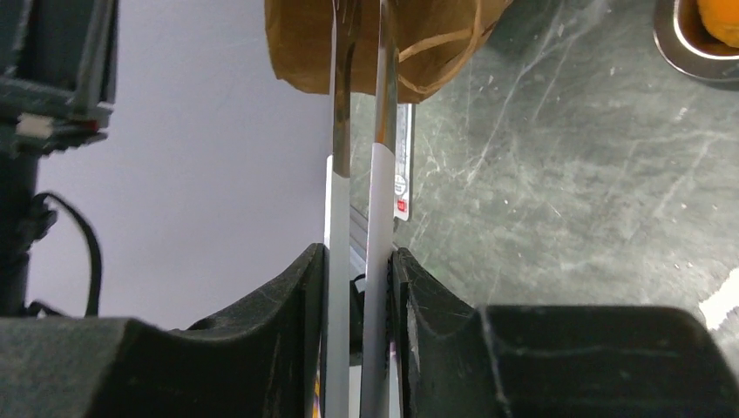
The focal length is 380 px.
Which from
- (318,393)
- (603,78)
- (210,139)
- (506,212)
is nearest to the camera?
(318,393)

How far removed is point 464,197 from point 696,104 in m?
0.190

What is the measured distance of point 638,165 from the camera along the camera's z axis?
219 millimetres

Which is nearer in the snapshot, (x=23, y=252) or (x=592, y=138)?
(x=23, y=252)

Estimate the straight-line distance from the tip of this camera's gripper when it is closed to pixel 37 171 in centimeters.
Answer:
15.6

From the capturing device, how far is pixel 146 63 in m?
0.468

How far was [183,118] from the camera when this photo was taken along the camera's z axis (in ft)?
1.672

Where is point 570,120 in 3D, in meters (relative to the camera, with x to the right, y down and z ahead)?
(0.131, -0.059, 0.255)

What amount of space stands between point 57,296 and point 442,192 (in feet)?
1.766

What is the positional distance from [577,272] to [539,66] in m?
0.148

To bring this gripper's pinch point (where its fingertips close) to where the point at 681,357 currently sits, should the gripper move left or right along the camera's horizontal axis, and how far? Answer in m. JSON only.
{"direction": "right", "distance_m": 0.032}

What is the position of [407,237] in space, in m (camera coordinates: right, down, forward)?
(0.037, 0.036, 0.454)

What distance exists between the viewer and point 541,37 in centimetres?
26.7

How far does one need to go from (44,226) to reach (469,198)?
0.300m

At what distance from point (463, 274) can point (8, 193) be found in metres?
0.328

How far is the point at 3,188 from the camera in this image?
0.156 metres

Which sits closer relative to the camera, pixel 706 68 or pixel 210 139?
pixel 706 68

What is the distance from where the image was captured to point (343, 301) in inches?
4.99

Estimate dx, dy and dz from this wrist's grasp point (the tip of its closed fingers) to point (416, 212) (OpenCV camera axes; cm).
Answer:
(5.1, -1.3, 28.2)

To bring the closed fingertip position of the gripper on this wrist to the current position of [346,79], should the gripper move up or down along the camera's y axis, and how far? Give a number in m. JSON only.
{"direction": "up", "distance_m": 0.070}

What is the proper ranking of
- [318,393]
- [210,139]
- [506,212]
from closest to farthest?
[318,393] → [506,212] → [210,139]

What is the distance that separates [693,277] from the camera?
20.2 cm

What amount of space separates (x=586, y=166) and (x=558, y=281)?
86 mm

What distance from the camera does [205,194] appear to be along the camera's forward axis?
1.835ft

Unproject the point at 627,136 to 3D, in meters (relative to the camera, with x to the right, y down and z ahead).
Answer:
(0.150, -0.042, 0.224)

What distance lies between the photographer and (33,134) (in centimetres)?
13.8

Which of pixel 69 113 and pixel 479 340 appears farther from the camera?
pixel 69 113
